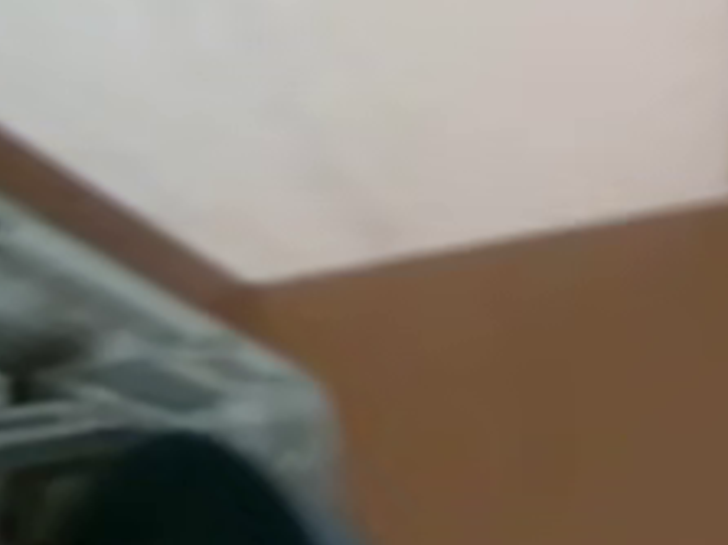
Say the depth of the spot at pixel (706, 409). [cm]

Roughly 71.0 cm.

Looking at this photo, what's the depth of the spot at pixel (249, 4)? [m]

Depth: 0.433 m.

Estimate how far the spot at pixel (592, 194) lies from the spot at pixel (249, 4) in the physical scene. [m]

It's about 0.334 m.

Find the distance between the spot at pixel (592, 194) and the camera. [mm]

701 mm, roughly.

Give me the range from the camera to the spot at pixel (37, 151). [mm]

Maybe 548 mm.

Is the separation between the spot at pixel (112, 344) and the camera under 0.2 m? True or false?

False

